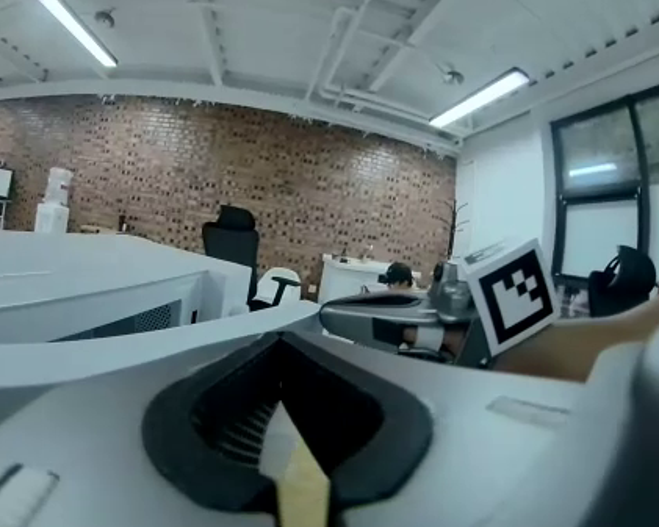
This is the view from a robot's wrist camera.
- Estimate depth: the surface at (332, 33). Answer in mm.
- 1282 millimeters
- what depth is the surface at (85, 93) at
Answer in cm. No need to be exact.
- 158 centimeters
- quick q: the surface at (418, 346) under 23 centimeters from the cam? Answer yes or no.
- Yes
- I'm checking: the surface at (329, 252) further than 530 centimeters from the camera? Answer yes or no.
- No
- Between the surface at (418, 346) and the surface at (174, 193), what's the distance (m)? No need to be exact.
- 2.88 meters
